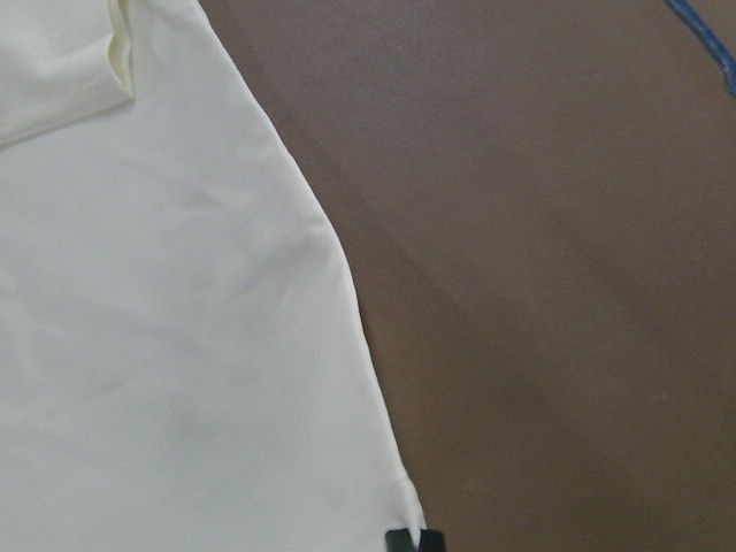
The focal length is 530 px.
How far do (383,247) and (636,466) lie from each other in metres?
0.12

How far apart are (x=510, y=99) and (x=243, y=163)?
4.54 inches

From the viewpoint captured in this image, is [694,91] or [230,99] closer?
[694,91]

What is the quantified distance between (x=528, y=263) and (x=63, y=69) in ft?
0.75

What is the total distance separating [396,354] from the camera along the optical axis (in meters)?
0.21

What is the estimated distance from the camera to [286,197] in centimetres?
22.0

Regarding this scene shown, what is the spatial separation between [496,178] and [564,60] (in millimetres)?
58

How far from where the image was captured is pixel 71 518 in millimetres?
214

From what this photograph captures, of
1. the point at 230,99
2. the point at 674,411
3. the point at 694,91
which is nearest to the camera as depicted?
the point at 674,411

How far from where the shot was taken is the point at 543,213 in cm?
20.7

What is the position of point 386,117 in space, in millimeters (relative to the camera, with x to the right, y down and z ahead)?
(7, -67, 228)

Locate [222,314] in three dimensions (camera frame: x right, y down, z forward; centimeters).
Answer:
(-6.1, 1.7, 21.9)

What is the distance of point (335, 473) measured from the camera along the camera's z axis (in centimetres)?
19.6

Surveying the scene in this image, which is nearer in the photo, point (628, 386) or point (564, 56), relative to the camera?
point (628, 386)

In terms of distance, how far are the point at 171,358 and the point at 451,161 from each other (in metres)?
0.14

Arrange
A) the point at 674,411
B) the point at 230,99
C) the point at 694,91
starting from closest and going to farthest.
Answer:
1. the point at 674,411
2. the point at 694,91
3. the point at 230,99

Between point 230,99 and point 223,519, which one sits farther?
point 230,99

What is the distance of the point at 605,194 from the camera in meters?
0.20

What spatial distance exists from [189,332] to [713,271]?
203 millimetres

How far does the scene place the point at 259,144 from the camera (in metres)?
0.23

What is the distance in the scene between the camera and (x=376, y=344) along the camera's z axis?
0.21 m

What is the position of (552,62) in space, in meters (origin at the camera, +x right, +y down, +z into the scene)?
(0.075, -0.087, 0.219)

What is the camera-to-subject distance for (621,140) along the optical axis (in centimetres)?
20.7
